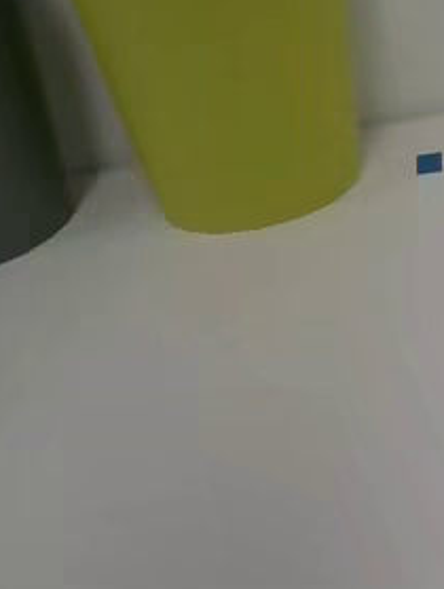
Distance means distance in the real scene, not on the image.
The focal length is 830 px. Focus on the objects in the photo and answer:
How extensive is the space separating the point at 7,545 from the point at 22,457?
0.203 feet

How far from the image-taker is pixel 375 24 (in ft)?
2.207

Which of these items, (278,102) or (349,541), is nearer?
(349,541)

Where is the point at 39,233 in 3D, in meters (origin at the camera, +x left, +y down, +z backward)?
(0.139, -0.047, -0.652)

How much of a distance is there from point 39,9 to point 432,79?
13.10 inches

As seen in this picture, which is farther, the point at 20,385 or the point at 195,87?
the point at 195,87

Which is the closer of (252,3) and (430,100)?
(252,3)

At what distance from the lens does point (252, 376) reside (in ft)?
1.393

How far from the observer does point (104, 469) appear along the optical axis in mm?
389

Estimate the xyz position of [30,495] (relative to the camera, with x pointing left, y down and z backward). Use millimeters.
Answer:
(87, 92, -386)

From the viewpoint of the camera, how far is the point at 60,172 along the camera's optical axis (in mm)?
682

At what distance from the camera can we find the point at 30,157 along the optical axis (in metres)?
0.634

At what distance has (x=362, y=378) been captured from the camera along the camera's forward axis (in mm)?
398

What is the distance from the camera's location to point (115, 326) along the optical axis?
510mm

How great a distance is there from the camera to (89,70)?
0.730m

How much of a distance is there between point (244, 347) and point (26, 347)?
0.144 metres

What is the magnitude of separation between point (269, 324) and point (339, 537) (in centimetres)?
17.1

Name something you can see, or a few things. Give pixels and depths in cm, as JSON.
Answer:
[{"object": "light green bin", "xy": [227, 39], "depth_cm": 51.3}]
